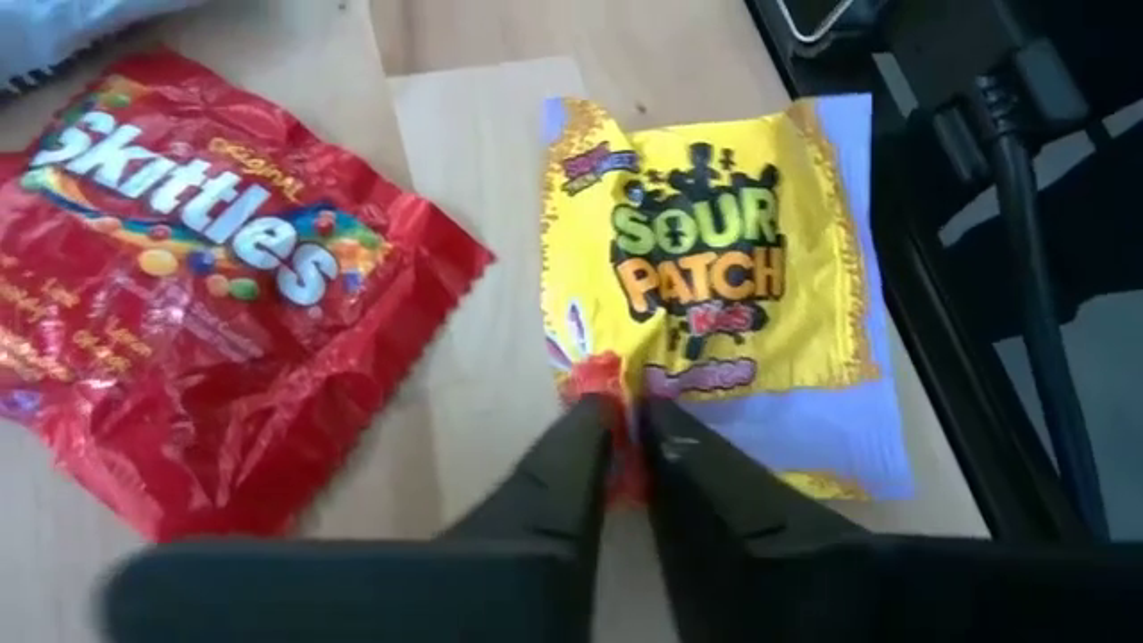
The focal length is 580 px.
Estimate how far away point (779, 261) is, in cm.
10.0
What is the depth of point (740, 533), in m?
0.061
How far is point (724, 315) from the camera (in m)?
0.098
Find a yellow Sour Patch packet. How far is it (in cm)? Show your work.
Location: (711, 304)
Edge pixels: (541, 299), (879, 297)
Apparent size = √((879 - 541)² + (299 - 297)²) = 338 px
Real size ≈ 5.9 cm
Distance = focal length × real size / apparent size = 580 × 5.9 / 338 = 10.1 cm
